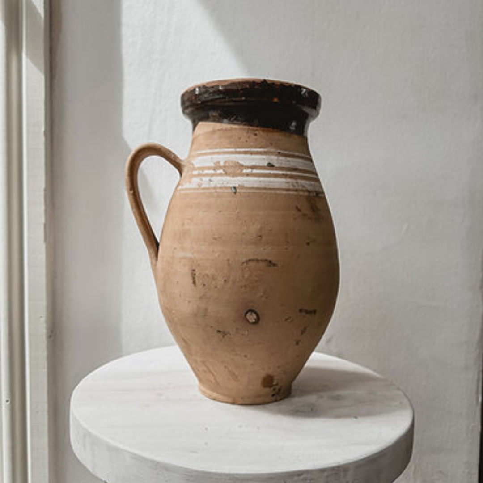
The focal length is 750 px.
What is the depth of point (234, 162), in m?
0.666
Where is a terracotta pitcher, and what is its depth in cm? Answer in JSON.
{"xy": [244, 239], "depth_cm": 64.5}
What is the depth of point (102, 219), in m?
0.947
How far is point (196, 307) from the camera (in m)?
0.656
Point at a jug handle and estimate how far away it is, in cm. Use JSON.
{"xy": [135, 191], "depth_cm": 73.7}
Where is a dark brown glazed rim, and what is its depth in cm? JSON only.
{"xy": [252, 103], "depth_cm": 66.6}
